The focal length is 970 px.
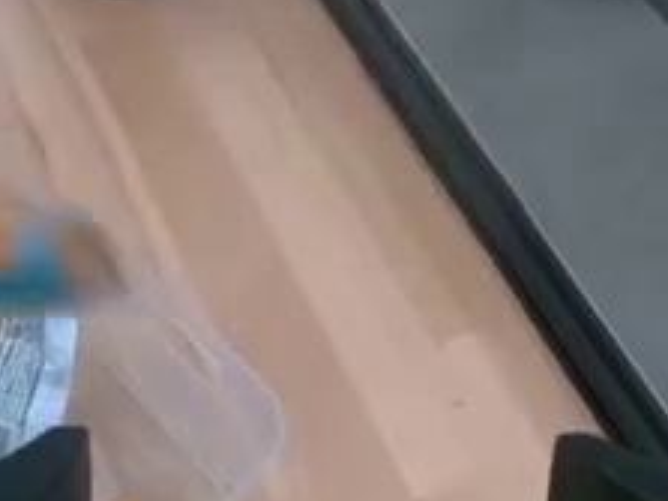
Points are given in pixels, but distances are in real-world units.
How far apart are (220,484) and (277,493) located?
0.081ft

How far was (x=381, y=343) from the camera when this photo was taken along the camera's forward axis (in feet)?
1.524

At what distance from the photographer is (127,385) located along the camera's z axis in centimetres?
42.7

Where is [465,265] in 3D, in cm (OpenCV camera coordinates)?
(6.5, 0.8, 49.9)

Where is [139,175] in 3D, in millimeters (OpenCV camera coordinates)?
(-101, -38, 494)

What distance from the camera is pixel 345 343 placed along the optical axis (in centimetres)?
46.1

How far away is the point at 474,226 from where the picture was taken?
0.514m

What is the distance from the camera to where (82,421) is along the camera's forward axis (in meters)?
0.413

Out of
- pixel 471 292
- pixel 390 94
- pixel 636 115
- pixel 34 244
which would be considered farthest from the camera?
pixel 636 115

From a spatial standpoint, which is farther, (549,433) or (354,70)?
(354,70)

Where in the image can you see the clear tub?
[148, 439]

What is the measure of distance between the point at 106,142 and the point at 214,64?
0.272ft

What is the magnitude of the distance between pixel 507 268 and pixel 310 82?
0.154 m

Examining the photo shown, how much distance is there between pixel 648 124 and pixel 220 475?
158.9 centimetres

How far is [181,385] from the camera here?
43.2cm

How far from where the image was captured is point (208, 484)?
16.04 inches

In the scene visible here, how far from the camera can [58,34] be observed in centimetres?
54.0

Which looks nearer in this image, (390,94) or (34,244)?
(34,244)
